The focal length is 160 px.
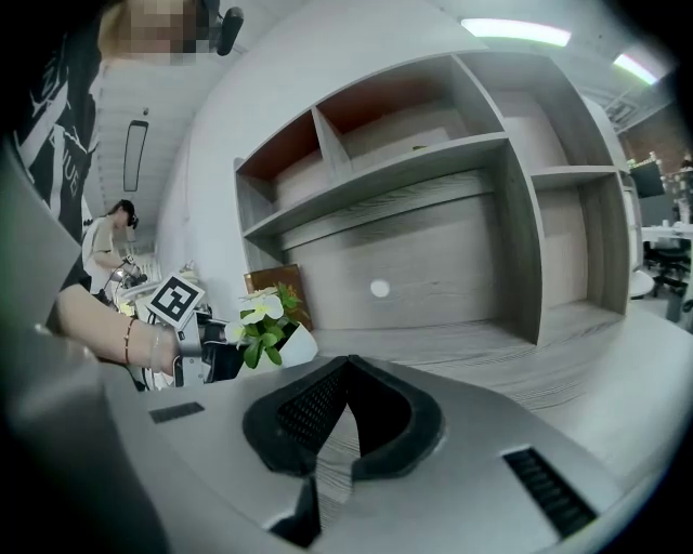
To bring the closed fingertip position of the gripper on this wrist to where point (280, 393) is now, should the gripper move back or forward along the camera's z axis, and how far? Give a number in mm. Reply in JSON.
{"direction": "back", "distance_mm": 45}

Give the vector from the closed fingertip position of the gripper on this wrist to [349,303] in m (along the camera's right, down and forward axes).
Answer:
(0.018, 0.021, 0.347)

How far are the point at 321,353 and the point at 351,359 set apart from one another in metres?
0.297

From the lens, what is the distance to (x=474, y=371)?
0.608ft

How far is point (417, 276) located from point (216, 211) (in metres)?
1.018

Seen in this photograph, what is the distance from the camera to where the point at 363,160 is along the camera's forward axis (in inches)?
14.20

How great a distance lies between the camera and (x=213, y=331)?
186mm

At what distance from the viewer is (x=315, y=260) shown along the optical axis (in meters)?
0.476

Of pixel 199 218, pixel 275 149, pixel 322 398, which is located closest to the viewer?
pixel 322 398

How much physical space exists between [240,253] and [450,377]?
0.824 m

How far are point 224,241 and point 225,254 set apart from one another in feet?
0.221

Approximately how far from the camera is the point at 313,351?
247mm

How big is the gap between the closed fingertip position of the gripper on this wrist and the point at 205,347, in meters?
0.202

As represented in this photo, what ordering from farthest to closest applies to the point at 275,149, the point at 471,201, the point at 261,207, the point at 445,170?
1. the point at 261,207
2. the point at 275,149
3. the point at 471,201
4. the point at 445,170

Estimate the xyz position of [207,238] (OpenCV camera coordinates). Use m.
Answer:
(-0.855, -0.239, 0.821)

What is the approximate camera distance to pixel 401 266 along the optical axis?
0.374 meters

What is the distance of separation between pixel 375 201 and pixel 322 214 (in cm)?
14.1

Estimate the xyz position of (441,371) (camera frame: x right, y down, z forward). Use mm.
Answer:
(150, 149, 214)

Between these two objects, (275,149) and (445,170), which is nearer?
(445,170)

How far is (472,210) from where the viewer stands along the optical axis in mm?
280

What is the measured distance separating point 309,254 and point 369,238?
19.4 centimetres

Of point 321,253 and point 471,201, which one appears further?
point 321,253

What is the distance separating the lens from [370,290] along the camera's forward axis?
0.418 m

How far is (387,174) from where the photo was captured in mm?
252

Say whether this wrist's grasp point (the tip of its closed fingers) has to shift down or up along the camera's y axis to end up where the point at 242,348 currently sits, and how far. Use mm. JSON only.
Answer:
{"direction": "down", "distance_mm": 55}

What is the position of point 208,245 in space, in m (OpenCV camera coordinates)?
(-0.844, -0.198, 0.825)

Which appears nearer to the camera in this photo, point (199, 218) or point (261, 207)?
point (261, 207)
